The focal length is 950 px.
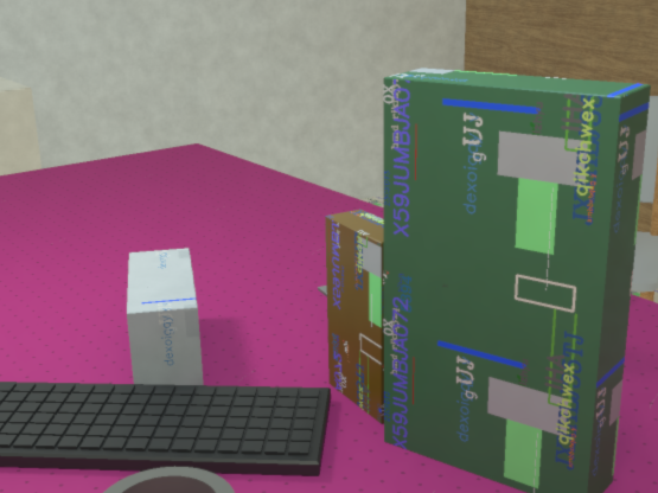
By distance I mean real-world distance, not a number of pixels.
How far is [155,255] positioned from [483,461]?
17.18 inches

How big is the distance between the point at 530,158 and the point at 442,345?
0.17 m

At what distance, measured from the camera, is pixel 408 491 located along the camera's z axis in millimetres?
725

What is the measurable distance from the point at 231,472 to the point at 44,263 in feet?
1.97

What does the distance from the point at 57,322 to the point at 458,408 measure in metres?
0.51

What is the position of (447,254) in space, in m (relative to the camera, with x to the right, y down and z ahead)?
(0.087, 0.006, 0.706)

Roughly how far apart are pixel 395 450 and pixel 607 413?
0.18 meters

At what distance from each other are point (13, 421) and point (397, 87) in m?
0.43

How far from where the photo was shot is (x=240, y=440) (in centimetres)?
77.1

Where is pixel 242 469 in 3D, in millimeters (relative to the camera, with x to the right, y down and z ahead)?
(-69, 177, 747)

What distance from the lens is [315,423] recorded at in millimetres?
799

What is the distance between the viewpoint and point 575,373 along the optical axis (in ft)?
2.19

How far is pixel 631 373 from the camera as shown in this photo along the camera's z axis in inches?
35.75

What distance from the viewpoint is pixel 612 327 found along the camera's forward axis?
665 millimetres

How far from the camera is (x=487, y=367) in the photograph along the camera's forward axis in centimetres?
71.1

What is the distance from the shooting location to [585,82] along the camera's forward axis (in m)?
0.65

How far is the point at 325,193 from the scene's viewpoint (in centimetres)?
154.0

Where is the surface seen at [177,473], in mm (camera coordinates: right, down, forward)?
(-115, 172, 709)
